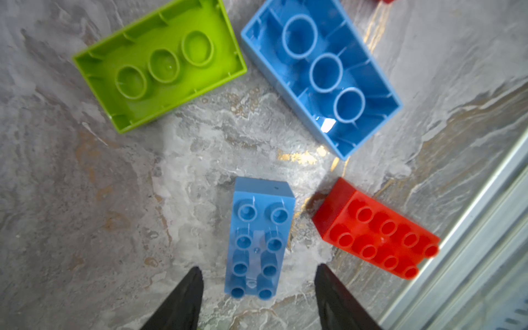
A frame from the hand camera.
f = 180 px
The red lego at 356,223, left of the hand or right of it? right
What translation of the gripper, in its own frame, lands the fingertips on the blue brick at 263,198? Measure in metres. right: 0.002 m, up: 0.035 m and forward: 0.013 m
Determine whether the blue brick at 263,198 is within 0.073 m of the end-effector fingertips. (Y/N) Y
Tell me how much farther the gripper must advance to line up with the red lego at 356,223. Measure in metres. 0.015 m
